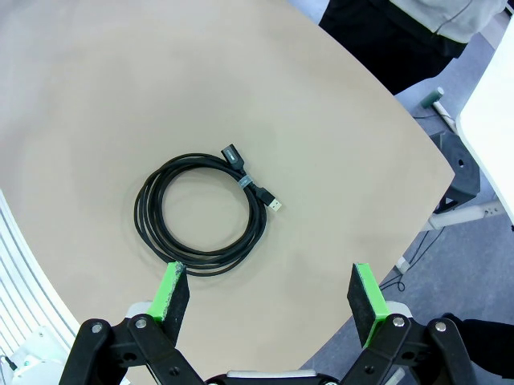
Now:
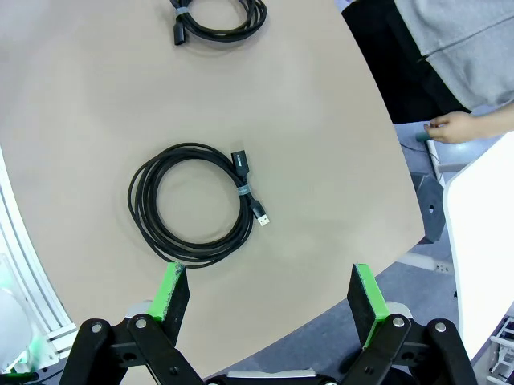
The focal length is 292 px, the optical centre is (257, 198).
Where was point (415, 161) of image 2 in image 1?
[431, 127]
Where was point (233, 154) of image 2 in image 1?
[223, 151]
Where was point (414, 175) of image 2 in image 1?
[433, 137]
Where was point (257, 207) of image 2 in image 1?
[264, 193]
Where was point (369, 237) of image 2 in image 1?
[395, 193]
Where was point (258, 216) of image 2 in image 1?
[268, 202]
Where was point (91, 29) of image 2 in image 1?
[65, 91]
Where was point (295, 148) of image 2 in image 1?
[285, 129]
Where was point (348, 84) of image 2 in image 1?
[316, 56]
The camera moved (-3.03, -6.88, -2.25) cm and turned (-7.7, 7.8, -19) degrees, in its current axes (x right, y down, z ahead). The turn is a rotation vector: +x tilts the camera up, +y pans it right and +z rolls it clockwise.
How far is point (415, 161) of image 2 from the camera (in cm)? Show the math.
Match in image 1: (431, 127)
Lens distortion: too large to triangulate
Estimated depth ≈ 161.4 cm
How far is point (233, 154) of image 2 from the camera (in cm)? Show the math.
Match in image 1: (223, 151)
Lens distortion: small
Corrected for the turn = (223, 151) rotated by (7.7, -7.8, 19) degrees = (206, 93)
Disparity in y = 93 - 154 = -61 px
Pixels from centre = 93 - 198 = -105 px
Depth = (focal length * move down - pixels from centre * move ahead) / disparity = (292 * (-6.88) - (-105) * (-2.25)) / (-61) = (-2008.96 - 236.25) / (-61) = -2245.21 / (-61) = 36.8 cm
